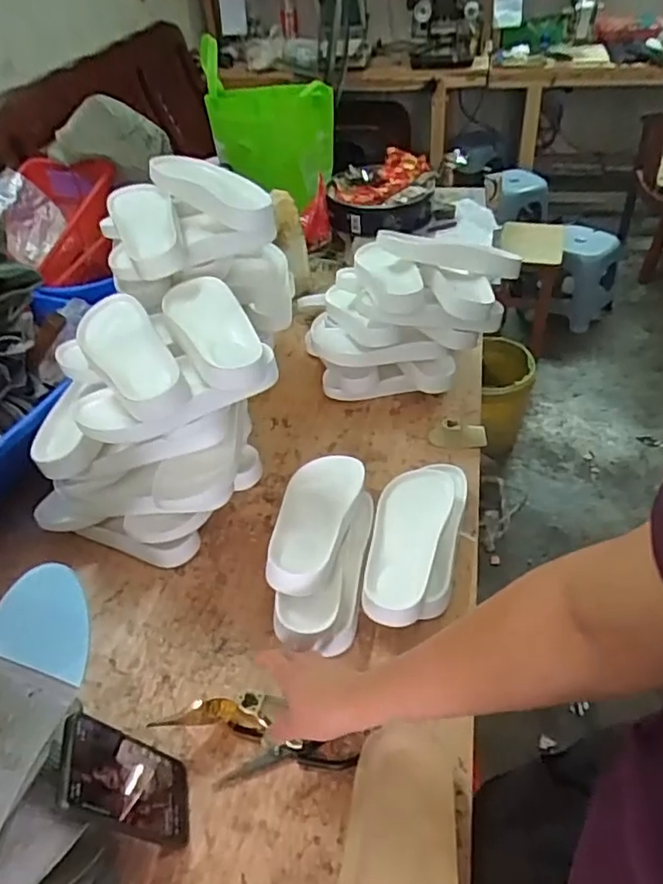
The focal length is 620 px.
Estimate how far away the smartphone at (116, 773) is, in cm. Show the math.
Edge pixels: (61, 754), (188, 810)
Actual span across the view ≈ 12.4 cm
Apparent span = √((188 - 61)² + (810 - 754)²) = 139 px
Depth = focal length · actual span / apparent span = 620 · 12.4 / 139 = 55.3 cm
